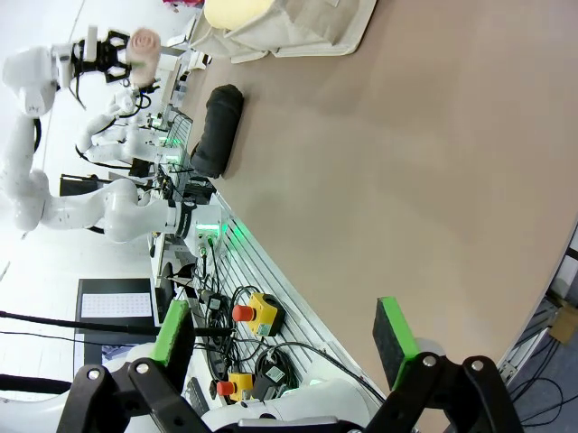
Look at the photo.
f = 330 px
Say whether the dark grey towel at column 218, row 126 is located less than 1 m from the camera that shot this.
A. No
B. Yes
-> B. Yes
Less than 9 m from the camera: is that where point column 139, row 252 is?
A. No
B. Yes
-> B. Yes
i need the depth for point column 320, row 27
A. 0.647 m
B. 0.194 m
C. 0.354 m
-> C. 0.354 m
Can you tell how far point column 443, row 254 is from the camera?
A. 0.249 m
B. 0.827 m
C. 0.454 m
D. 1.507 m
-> A. 0.249 m
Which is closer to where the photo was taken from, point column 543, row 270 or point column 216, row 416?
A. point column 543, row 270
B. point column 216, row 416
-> A. point column 543, row 270
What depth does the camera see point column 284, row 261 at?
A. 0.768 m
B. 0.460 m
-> B. 0.460 m
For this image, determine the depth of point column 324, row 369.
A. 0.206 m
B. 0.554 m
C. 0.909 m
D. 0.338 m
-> B. 0.554 m
